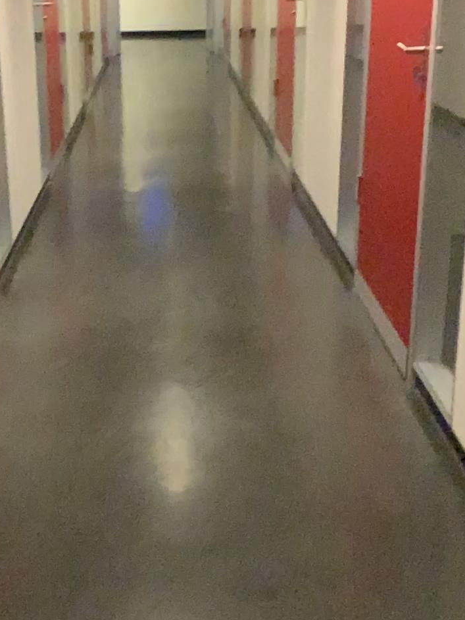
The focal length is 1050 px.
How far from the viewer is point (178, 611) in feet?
7.49

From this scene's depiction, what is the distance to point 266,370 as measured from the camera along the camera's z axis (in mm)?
3564

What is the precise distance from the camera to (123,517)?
8.69ft

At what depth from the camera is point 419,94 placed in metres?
3.44

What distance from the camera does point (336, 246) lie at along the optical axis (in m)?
4.58

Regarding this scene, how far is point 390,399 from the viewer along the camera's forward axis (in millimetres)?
3330

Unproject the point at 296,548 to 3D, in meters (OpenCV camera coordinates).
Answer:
(0.15, 0.57, 2.54)

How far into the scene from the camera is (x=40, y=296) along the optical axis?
4267mm

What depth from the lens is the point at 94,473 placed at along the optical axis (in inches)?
113

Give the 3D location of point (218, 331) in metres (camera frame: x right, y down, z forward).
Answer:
(-0.06, 0.08, 3.92)

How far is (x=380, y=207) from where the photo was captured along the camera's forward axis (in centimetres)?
377
